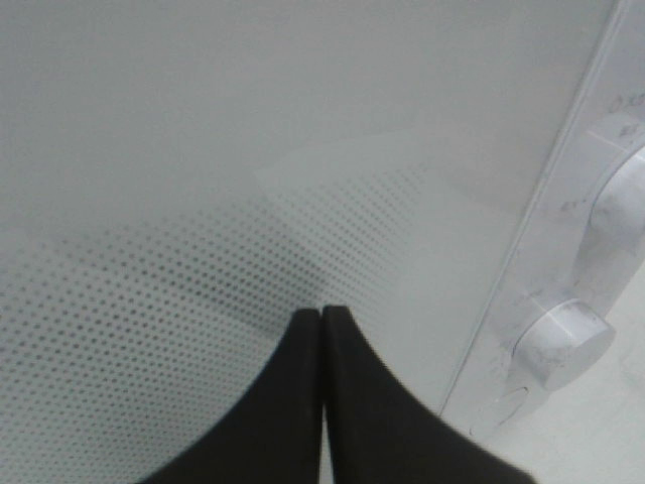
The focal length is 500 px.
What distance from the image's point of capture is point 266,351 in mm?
140

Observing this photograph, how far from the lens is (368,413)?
0.074 metres

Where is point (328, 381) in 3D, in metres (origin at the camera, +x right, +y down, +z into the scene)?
(0.001, 0.031, 0.095)

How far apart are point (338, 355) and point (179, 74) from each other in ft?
0.196

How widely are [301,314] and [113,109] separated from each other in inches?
2.25

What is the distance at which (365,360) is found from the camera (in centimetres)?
9.1

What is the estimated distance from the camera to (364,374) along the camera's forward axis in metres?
0.086

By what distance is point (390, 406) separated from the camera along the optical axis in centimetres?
7.6

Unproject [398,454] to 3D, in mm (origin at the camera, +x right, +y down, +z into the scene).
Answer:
(10, 30, 63)

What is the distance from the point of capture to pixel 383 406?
76mm

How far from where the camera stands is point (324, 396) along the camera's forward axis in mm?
102

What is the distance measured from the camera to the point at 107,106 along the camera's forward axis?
3.49 inches

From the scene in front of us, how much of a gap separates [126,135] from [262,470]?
0.063 metres

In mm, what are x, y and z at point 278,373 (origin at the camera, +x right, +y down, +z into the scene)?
(-7, 27, 88)

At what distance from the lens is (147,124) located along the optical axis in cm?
9.4

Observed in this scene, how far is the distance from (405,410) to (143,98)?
7.0 cm

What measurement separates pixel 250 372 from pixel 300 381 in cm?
5.9
